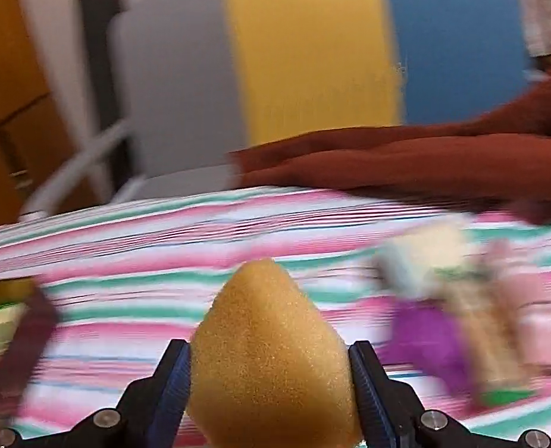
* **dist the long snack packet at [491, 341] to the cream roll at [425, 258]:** 3.1 inches
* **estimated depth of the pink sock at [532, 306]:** 7.5 inches
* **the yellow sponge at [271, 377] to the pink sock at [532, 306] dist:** 7.5 inches
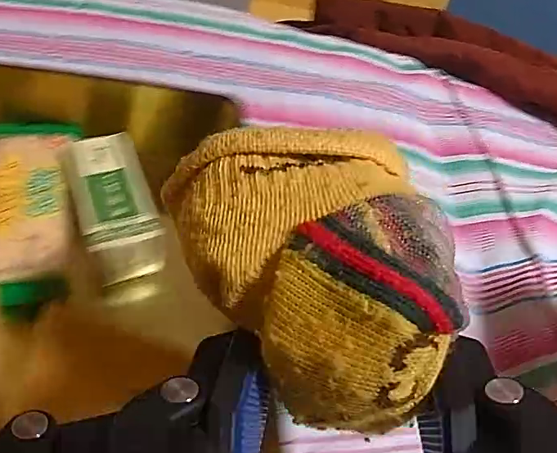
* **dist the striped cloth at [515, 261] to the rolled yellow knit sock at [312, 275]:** 10.4 inches
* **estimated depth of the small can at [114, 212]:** 8.6 inches
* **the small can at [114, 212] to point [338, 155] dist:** 5.7 inches
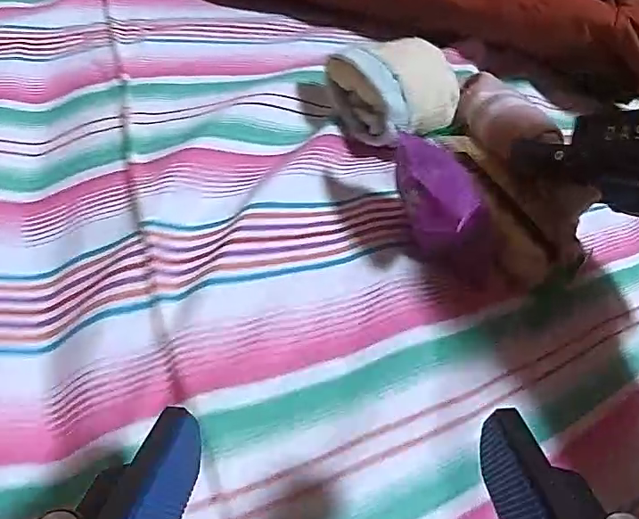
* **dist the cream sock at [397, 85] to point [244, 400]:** 6.5 inches
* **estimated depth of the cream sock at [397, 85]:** 9.9 inches
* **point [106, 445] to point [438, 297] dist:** 5.5 inches
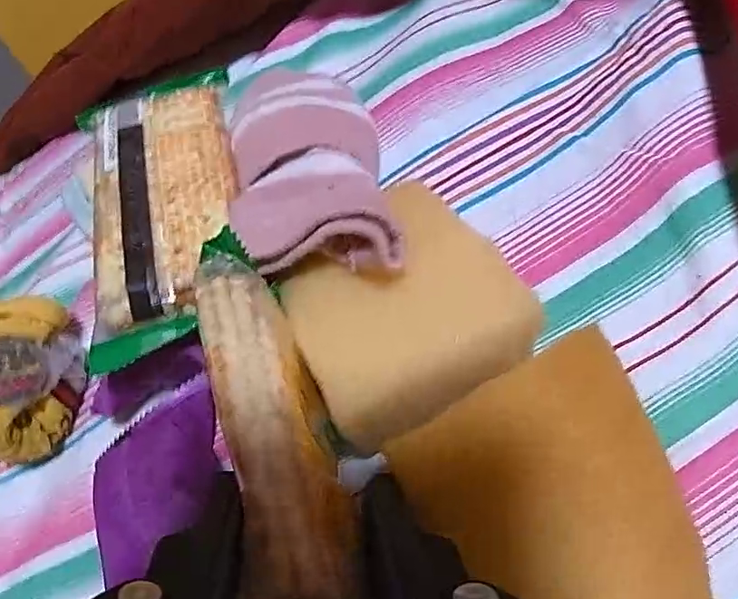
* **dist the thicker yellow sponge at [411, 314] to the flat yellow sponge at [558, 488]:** 2.1 inches
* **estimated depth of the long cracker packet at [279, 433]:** 4.2 inches
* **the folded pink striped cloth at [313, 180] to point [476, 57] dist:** 4.6 inches
